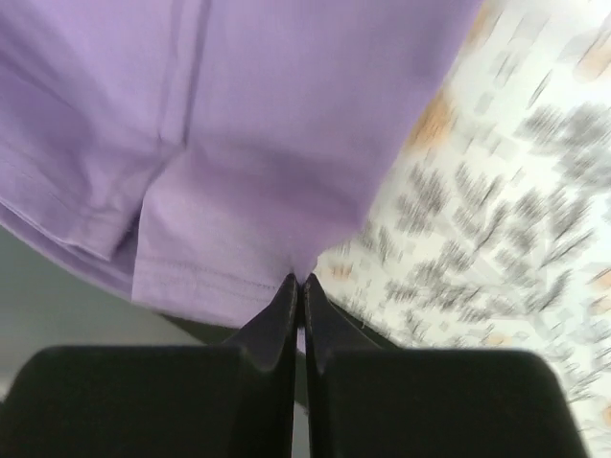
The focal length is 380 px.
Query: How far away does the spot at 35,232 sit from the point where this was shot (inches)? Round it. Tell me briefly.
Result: From the lens, the spot at 35,232 is about 8 in away.
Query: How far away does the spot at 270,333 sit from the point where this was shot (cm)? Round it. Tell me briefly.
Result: From the viewpoint of this photo, the spot at 270,333 is 9 cm away.
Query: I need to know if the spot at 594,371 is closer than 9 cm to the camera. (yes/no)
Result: No
